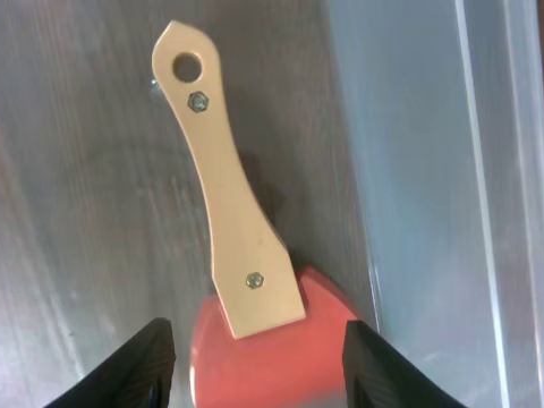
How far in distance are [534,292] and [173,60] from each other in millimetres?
223

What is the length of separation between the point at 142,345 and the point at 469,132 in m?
0.186

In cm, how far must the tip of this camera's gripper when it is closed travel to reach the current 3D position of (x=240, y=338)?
7.2

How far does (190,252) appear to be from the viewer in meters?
0.184

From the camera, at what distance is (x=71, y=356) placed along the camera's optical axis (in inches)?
7.29

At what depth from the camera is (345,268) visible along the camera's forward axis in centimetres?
19.5

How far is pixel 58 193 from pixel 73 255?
0.032m

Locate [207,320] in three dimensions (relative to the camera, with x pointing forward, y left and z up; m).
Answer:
(0.162, 0.029, -0.051)

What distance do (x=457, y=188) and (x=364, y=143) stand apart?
0.185 ft

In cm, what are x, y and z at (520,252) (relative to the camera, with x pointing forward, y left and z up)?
(20.6, -13.6, -2.6)

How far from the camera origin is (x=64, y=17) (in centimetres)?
16.0

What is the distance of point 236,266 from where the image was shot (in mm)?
154

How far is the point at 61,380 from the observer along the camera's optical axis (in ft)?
0.612

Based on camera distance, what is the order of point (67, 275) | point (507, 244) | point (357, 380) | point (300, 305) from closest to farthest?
point (357, 380)
point (300, 305)
point (67, 275)
point (507, 244)

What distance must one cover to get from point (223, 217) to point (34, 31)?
0.122m

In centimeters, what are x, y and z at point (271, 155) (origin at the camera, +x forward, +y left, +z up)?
(18.1, 0.1, 2.4)

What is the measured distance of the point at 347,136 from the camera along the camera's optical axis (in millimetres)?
184

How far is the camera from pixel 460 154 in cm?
19.3

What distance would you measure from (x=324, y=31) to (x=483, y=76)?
0.084 m

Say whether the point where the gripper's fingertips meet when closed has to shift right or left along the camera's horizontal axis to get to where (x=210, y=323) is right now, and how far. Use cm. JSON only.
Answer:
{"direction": "left", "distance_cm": 2.2}

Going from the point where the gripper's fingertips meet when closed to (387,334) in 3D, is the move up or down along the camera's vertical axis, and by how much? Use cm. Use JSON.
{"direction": "down", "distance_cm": 3.7}

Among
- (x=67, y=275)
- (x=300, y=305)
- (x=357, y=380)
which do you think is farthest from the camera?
(x=67, y=275)

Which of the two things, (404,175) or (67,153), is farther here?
(404,175)

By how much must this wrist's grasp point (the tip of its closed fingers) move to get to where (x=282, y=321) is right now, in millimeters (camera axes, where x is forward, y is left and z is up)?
(64, -9, -16)

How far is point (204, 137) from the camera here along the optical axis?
0.145 meters

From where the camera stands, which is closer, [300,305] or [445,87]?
[300,305]

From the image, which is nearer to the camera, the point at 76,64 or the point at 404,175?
the point at 76,64
